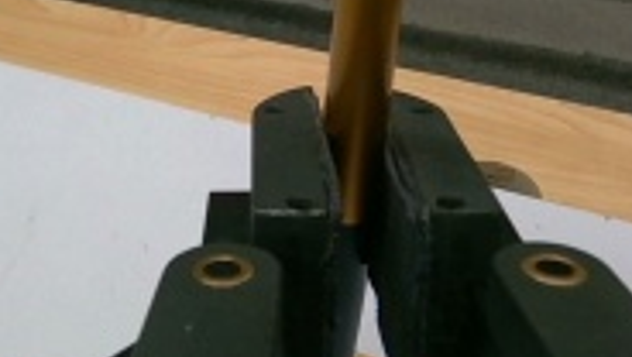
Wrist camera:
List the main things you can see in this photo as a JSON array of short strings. ["black gripper jaws", "golden-brown rod", "white surface", "light wood-grain strip", "dark grey area at the top"]
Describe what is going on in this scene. A black gripper with two jaws is seen up close, with a shiny golden-brown rod between them. Behind it are a white surface and a light wood-grain strip, with a dark grey area beyond.
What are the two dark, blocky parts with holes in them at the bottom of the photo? Jaws of a gripper
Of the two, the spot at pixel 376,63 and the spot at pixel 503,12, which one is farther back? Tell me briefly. The spot at pixel 503,12 is the farther one.
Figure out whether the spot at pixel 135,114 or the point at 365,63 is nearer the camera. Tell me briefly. Closer: the point at 365,63
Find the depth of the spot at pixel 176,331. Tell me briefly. I'd estimate 6.3 cm.
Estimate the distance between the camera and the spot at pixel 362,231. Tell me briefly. Roughly 10.0 cm from the viewpoint.
